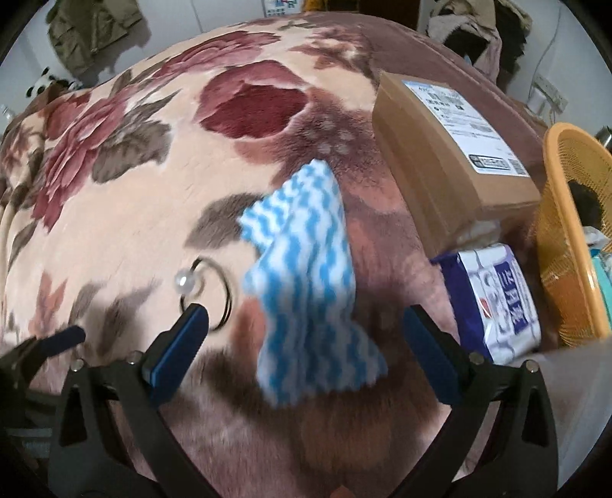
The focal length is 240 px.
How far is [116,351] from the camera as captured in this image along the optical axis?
15.3cm

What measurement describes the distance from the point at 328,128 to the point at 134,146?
302 millimetres

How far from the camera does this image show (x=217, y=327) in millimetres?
156

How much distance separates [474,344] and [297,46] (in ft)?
1.703

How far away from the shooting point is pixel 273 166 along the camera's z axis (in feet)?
0.705

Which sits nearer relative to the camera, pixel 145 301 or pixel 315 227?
pixel 315 227

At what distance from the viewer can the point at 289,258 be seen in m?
0.119

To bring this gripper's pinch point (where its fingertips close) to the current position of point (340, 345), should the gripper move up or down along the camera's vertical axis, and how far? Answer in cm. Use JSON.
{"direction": "down", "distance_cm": 1.9}

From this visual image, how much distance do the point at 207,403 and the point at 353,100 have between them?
35.9cm

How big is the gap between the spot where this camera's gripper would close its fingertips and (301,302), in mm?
12

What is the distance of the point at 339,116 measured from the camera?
248 millimetres

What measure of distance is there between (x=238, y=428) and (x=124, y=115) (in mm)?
605

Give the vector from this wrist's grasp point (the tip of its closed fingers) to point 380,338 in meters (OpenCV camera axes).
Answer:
(0.049, 0.025, 0.010)

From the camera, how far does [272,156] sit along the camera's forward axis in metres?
0.220

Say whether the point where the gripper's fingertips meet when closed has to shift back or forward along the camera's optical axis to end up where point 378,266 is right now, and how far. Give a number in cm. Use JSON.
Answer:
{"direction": "forward", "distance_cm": 3.2}

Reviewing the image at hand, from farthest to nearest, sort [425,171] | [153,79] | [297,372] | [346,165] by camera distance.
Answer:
[153,79]
[346,165]
[425,171]
[297,372]

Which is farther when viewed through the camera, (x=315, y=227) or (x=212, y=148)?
(x=212, y=148)

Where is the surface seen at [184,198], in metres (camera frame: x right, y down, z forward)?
(-0.116, -0.045, 0.208)

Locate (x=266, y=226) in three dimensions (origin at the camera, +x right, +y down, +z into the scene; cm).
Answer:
(-2.7, -1.4, 17.7)

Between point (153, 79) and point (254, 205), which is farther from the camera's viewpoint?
point (153, 79)

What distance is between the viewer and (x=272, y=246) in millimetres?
124

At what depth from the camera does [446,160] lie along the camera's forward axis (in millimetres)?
130

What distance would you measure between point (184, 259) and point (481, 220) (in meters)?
0.228

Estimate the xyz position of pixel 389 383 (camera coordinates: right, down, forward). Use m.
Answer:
(0.057, 0.090, 0.126)

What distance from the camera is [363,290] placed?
0.153 m

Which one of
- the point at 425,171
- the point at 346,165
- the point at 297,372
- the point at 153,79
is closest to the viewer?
the point at 297,372

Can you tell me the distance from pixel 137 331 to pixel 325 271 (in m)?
0.175
